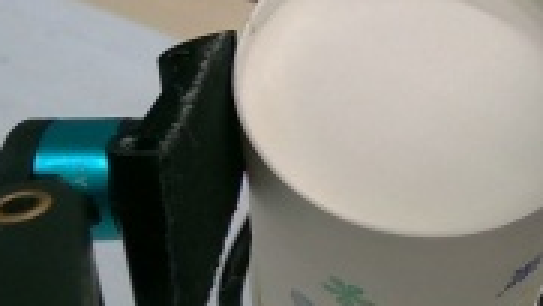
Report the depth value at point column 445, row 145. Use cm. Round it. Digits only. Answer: 9
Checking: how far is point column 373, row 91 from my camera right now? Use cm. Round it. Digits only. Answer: 10
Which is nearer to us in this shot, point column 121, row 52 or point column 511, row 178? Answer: point column 511, row 178
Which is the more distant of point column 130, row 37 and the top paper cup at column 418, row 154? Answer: point column 130, row 37
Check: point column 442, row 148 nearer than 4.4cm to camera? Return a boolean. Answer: false
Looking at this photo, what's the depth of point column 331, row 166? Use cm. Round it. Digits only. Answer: 9
